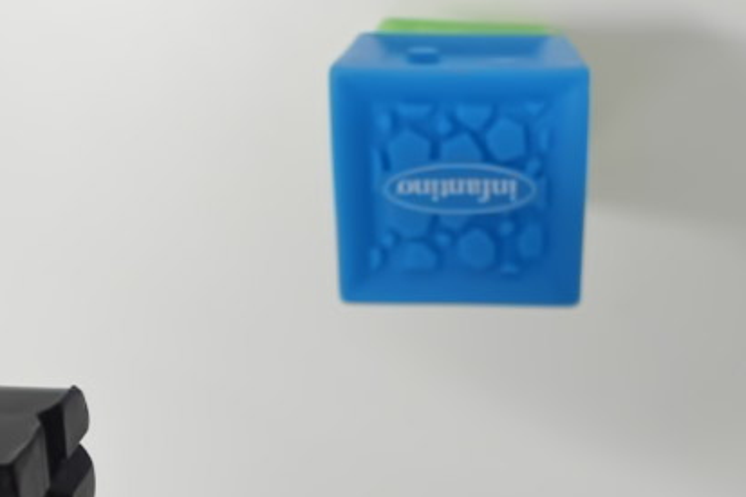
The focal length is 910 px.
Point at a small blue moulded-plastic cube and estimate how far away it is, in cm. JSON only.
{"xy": [459, 118], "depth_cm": 18.9}
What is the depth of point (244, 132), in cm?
29.6
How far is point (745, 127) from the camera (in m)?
0.293
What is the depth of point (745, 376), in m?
0.318
